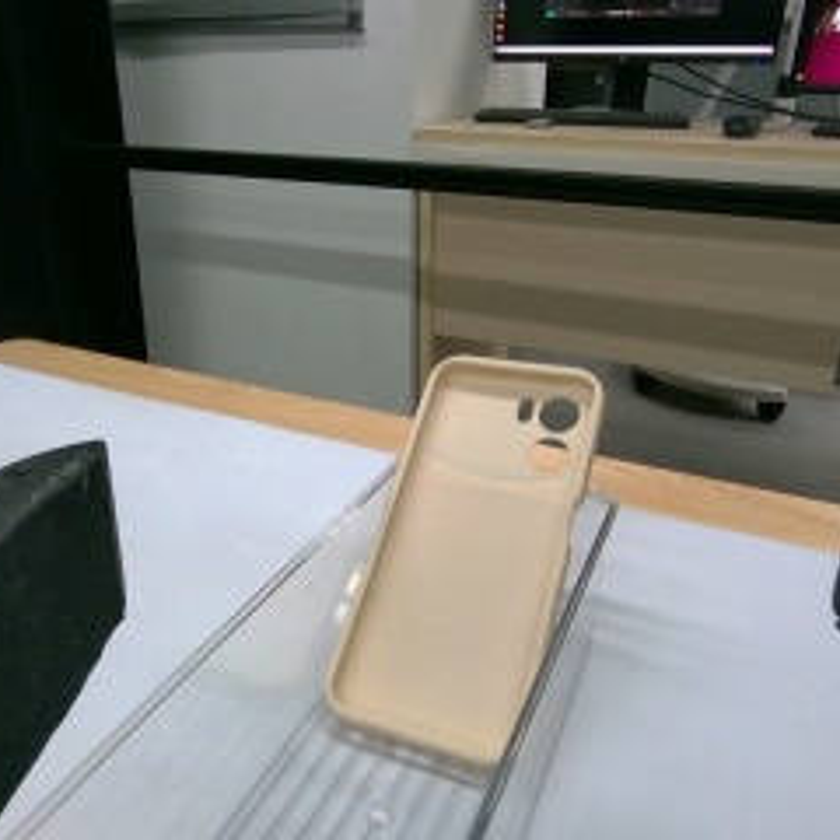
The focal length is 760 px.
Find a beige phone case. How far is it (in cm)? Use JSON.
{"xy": [449, 628], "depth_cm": 30.3}
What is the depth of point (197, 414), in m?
0.561
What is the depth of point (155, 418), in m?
0.557
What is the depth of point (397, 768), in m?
0.279
